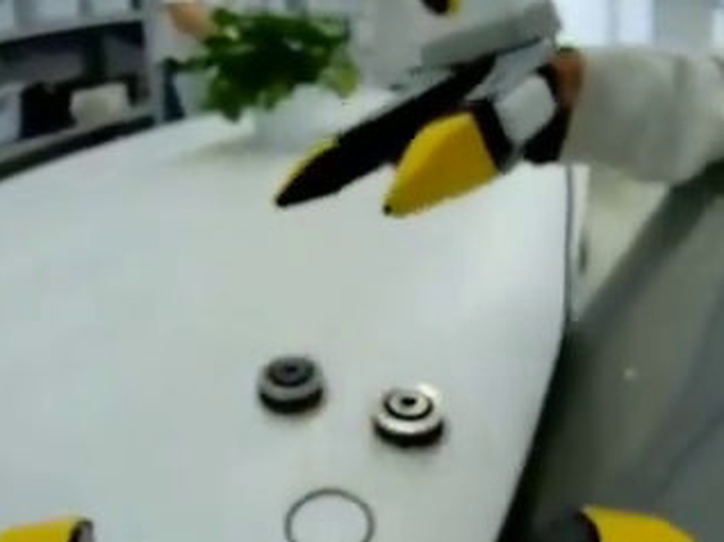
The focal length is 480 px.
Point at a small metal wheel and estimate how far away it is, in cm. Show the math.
Pixel: (408, 420)
Edge pixels: (374, 416), (445, 416)
Apparent size = 445 - 374 = 71 px
Actual size: about 4.1 cm
Depth = focal length * actual size / apparent size = 480 * 4.1 / 71 = 27.7 cm
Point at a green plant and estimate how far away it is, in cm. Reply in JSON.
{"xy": [256, 58], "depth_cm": 83.6}
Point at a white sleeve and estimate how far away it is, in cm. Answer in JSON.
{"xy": [656, 115], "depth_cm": 22.5}
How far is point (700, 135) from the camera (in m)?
0.221
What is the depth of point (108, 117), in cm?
226.8
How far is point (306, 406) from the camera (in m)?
0.296
